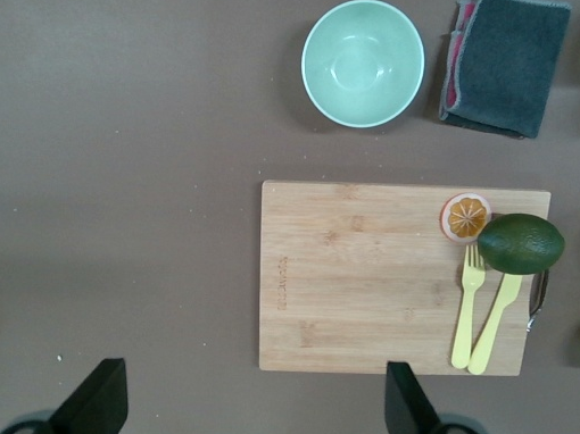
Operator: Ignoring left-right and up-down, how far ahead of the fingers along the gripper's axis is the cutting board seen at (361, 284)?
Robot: Still 35.4 cm.
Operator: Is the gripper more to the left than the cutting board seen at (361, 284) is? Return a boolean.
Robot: True
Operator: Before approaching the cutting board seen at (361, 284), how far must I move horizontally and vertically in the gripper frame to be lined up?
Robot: Move the gripper 9.9 cm to the right and 6.8 cm down.
